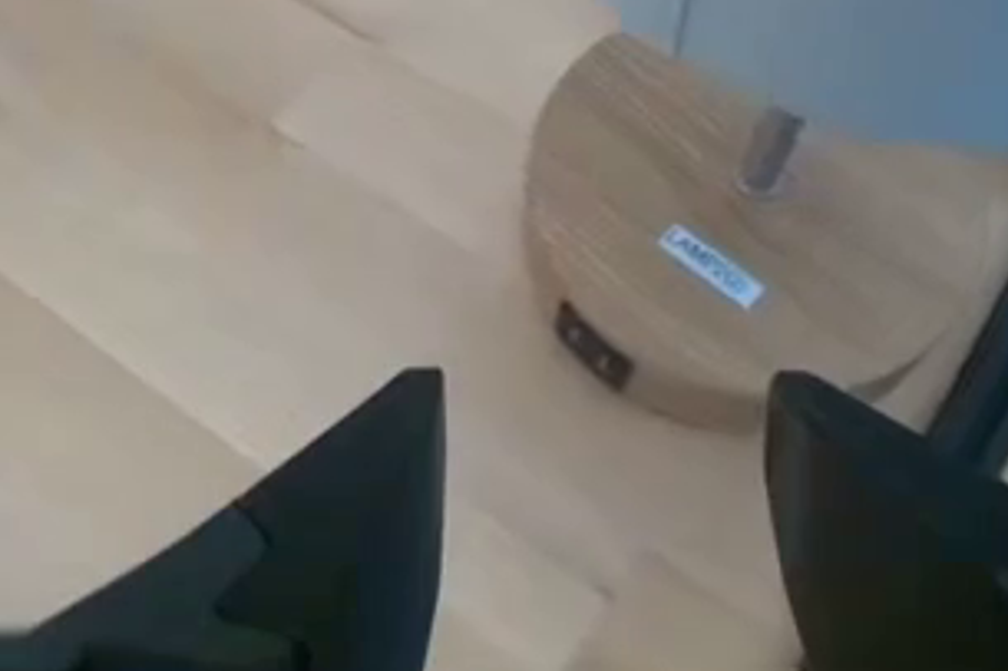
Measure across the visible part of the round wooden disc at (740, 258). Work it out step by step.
Real span ≈ 12.7 cm
Edge pixels: (527, 184), (942, 329)
Span in pixels = √((942 − 527)² + (329 − 184)²) = 440 px
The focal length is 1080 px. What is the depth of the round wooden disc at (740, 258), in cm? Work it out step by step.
Depth = focal length × real span / span in pixels = 1080 × 12.7 / 440 = 31.2 cm
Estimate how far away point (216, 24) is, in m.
0.389
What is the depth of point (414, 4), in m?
0.395
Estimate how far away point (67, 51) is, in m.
0.383
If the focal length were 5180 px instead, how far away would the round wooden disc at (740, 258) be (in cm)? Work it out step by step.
Depth = focal length × real span / span in pixels = 5180 × 12.7 / 440 = 149.5 cm
